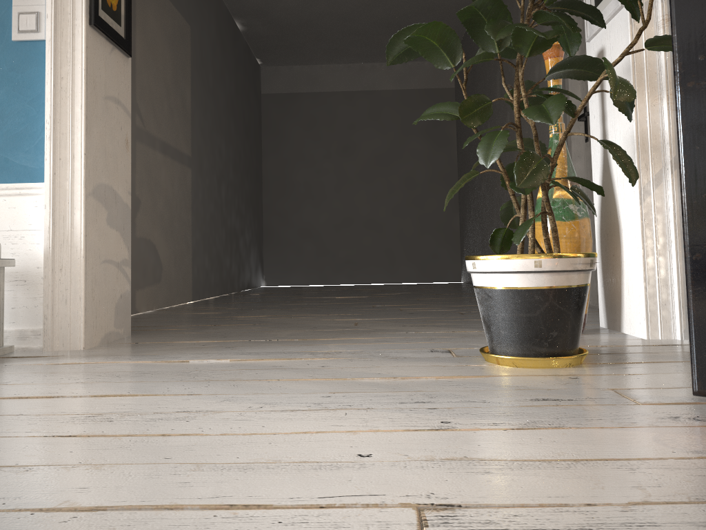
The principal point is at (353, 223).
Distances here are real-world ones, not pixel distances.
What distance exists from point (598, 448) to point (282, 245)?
7.41 meters

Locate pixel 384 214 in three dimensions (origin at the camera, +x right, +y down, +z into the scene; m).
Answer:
(0.42, -0.12, 8.18)

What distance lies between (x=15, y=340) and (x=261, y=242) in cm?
593

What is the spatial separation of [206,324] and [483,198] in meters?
4.03

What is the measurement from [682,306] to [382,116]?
649cm

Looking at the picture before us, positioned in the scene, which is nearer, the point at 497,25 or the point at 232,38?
the point at 497,25

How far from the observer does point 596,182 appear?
250cm

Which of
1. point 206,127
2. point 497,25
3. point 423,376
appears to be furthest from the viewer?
point 206,127

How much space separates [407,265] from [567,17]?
643cm

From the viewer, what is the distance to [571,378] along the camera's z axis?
1.44m

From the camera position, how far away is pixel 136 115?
12.6ft

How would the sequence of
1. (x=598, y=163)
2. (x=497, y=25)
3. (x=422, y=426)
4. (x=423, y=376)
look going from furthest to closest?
(x=598, y=163), (x=497, y=25), (x=423, y=376), (x=422, y=426)

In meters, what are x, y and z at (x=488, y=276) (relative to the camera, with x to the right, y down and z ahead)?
(0.36, 0.14, 1.63)

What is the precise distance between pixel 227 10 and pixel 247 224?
7.84 ft

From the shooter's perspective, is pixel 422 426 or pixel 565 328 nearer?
pixel 422 426

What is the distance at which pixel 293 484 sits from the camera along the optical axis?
77 cm

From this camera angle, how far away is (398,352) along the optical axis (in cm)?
189

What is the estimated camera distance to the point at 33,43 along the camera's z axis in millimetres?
2246

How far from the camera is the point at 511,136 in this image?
5038 millimetres

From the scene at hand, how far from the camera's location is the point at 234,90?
6.69 meters

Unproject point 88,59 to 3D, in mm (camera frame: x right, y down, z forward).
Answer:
(-968, -601, 2232)

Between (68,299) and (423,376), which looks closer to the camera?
(423,376)

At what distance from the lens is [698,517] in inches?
25.9
